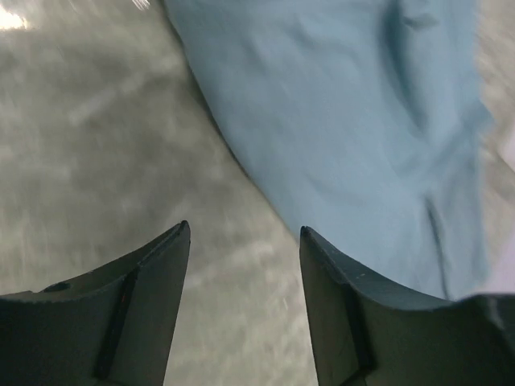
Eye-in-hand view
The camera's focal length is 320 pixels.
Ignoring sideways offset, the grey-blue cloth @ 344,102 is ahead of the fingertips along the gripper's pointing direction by 0.136 meters.
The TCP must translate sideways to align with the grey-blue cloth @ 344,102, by 0.074 meters to the right.
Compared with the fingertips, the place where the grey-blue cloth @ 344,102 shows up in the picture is higher.
